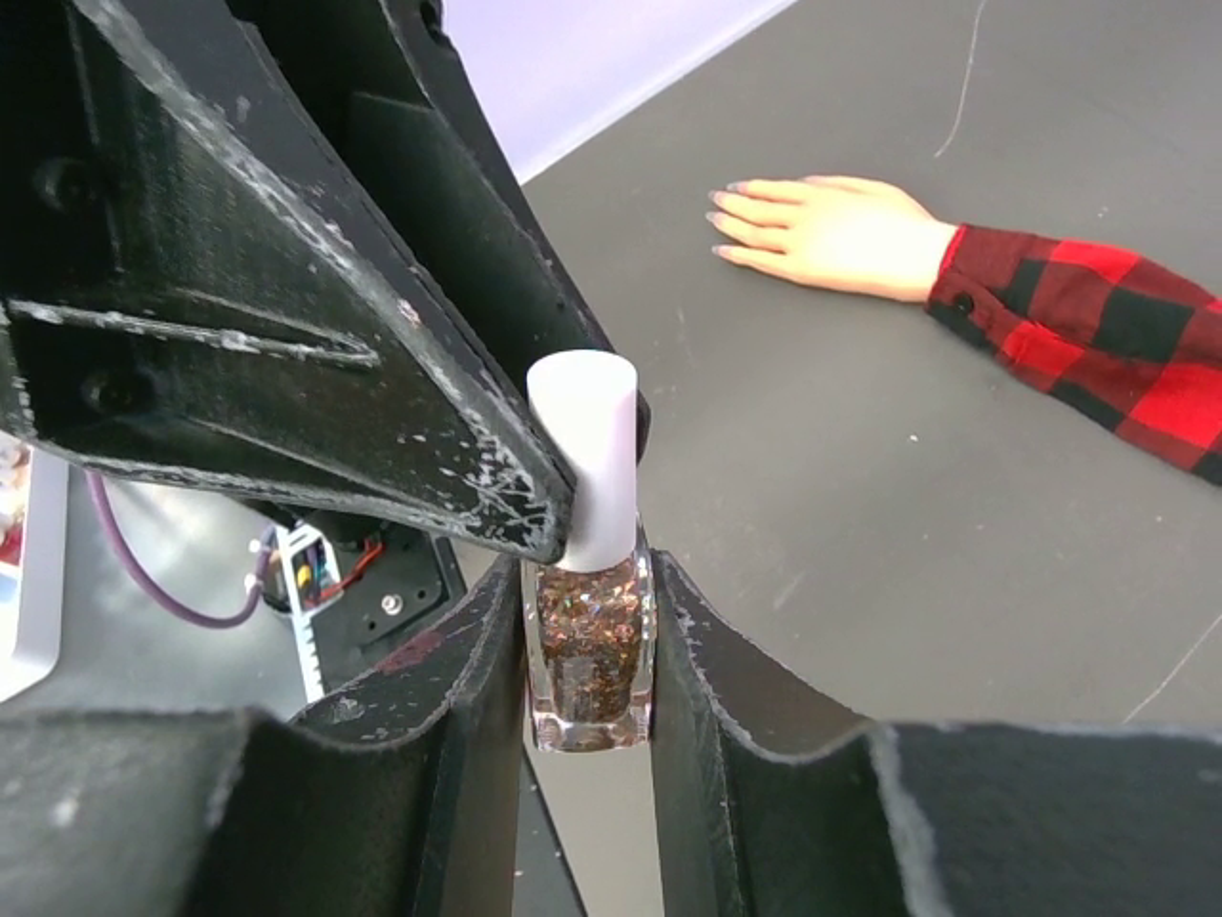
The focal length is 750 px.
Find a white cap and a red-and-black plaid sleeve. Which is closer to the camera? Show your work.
White cap: at (583, 455), depth ≈ 10.8 cm
Red-and-black plaid sleeve: at (1089, 329), depth ≈ 38.0 cm
Compare the depths: 10.8 < 38.0
Closer: white cap
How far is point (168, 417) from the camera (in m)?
0.12
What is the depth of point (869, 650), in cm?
38.8
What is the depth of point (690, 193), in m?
0.58
